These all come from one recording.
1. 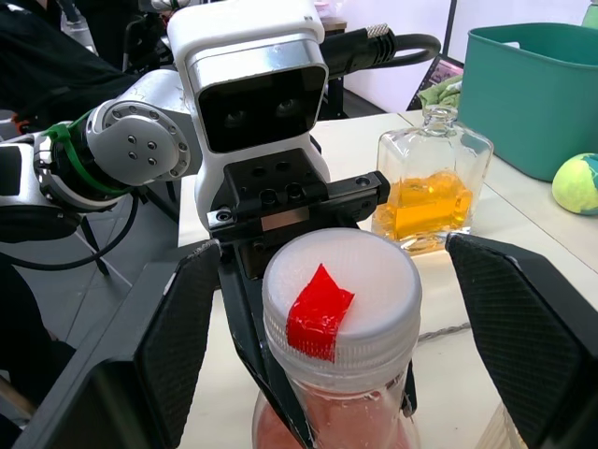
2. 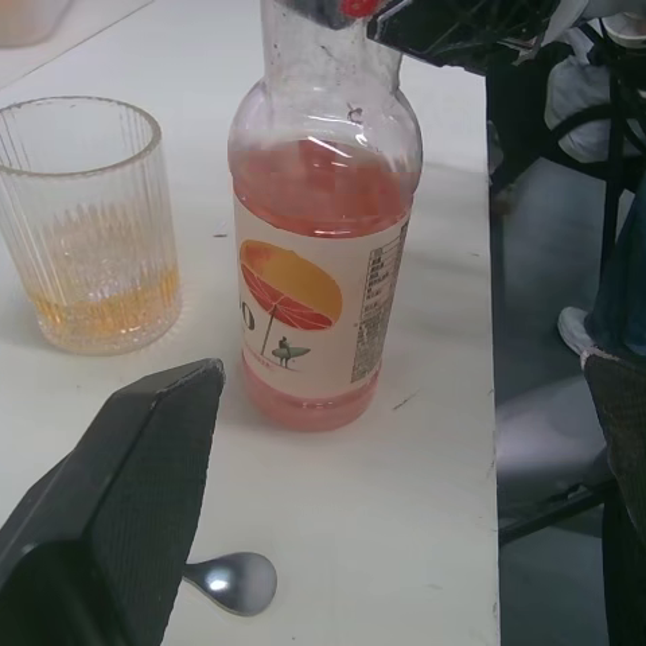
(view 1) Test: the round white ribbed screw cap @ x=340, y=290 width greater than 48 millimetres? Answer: no
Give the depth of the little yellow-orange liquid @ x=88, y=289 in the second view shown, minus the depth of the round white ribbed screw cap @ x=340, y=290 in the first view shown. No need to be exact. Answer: 134 millimetres
